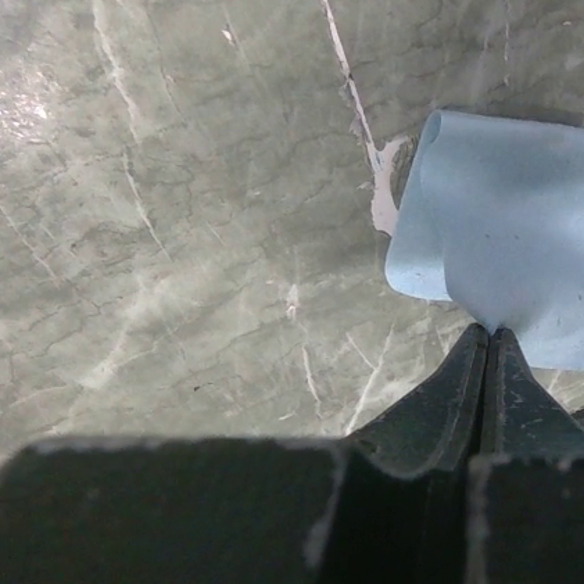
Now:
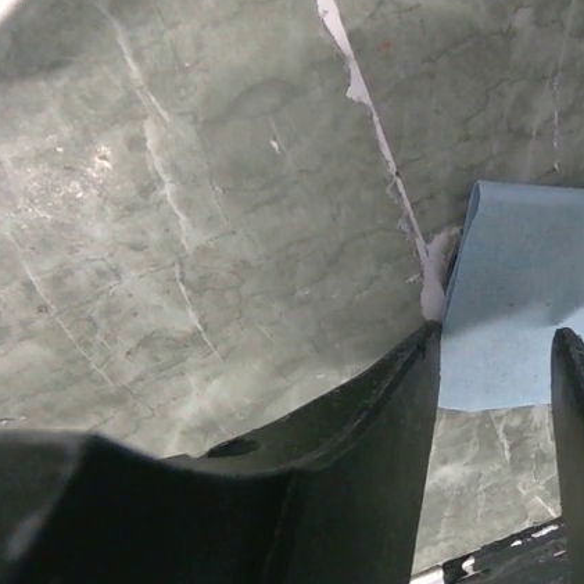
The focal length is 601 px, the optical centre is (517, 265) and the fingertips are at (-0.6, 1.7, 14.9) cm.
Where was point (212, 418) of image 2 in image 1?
[160, 319]
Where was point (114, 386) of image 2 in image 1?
[58, 280]
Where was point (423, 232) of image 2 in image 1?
[375, 138]
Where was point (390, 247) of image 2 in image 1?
[342, 151]
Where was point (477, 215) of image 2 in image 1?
[436, 140]
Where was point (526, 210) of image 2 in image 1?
[483, 140]
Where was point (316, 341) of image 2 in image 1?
[266, 245]
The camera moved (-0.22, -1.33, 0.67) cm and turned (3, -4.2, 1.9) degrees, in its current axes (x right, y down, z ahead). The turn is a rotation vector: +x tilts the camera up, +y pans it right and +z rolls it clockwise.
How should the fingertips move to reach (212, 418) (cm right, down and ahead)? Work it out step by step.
In image 1: (160, 319)
Lens distortion: small
Corrected for the turn = (160, 319) rotated by (-3, 4.2, -1.9) degrees = (218, 359)
Disparity in y = 359 - 418 = -59 px
Pixels from centre = 359 - 265 = 94 px
Depth = (focal length * move down - pixels from centre * move ahead) / disparity = (601 * (-1.33) - 94 * 0.67) / (-59) = (-799.33 - 62.98) / (-59) = -862.31 / (-59) = 14.6 cm
Right of the camera = (x - centre x) * depth / focal length = (212 - 517) * 14.6 / 601 = -7.4 cm
Down from the camera = (y - centre y) * depth / focal length = (418 - 265) * 14.6 / 601 = 3.7 cm
From the fingertips = (right, down, depth) - fingertips = (-7.4, 3.7, 14.6) - (-0.6, 1.7, 14.9) = (-6.8, 2.0, -0.3) cm
Between the fingers? no
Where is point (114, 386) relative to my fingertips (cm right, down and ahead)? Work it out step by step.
In image 1: (58, 280)
Lens distortion: small
Corrected for the turn = (58, 280) rotated by (-3, 4.2, -1.9) degrees = (124, 324)
Disparity in y = 324 - 386 = -62 px
Pixels from centre = 324 - 265 = 59 px
Depth = (focal length * move down - pixels from centre * move ahead) / disparity = (601 * (-1.33) - 59 * 0.67) / (-62) = (-799.33 - 39.53) / (-62) = -838.86 / (-62) = 13.5 cm
Right of the camera = (x - centre x) * depth / focal length = (114 - 517) * 13.5 / 601 = -9.1 cm
Down from the camera = (y - centre y) * depth / focal length = (386 - 265) * 13.5 / 601 = 2.7 cm
From the fingertips = (right, down, depth) - fingertips = (-9.1, 2.7, 13.5) - (-0.6, 1.7, 14.9) = (-8.5, 1.0, -1.4) cm
Between the fingers? no
